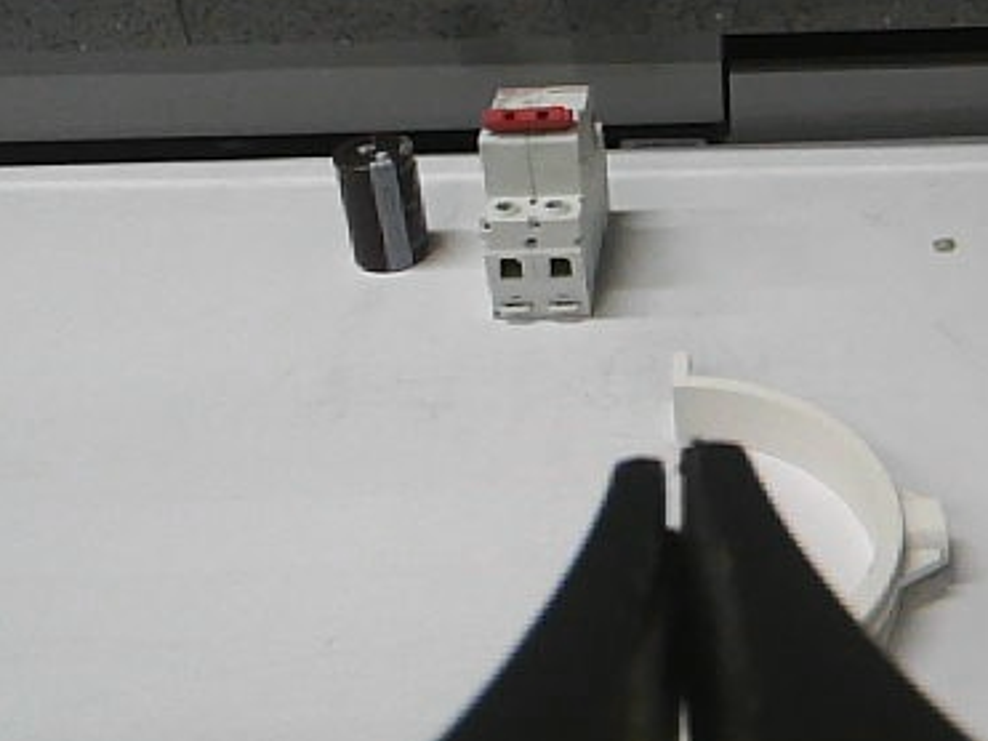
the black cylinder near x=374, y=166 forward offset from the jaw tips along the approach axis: 0.361 metres.
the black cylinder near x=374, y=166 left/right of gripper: Left.
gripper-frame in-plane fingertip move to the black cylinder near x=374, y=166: Left: 0.113 metres, down: 0.090 metres.
